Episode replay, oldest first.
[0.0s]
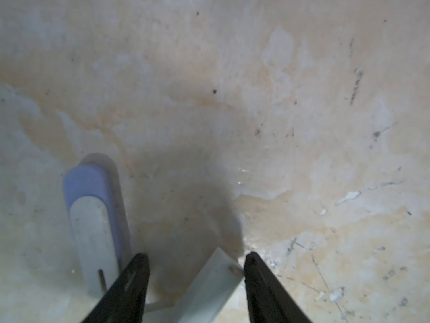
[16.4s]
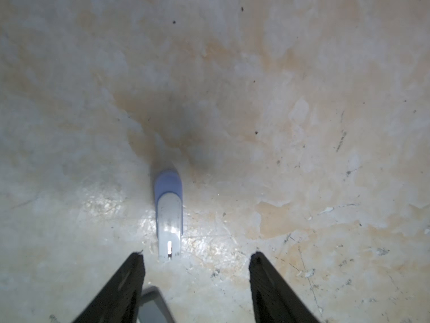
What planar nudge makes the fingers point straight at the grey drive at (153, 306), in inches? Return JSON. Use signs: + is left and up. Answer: {"left_in": 1.4, "up_in": -2.7}
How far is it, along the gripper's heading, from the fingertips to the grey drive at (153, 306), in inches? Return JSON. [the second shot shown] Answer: {"result_in": 0.6}
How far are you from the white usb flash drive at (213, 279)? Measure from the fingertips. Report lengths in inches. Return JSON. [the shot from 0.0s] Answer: {"result_in": 0.4}
